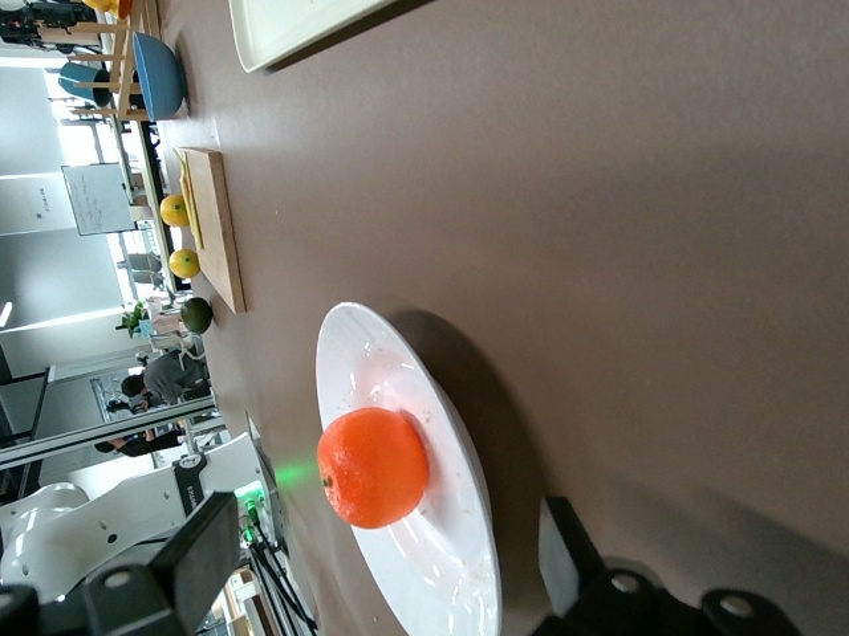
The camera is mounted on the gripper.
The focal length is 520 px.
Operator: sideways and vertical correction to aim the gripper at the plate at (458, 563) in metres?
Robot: right by 0.031 meters, down by 0.105 meters
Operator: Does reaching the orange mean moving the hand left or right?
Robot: left
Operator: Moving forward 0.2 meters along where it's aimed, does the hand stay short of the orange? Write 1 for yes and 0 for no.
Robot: 0
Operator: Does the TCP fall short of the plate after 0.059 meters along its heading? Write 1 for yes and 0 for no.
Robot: 1
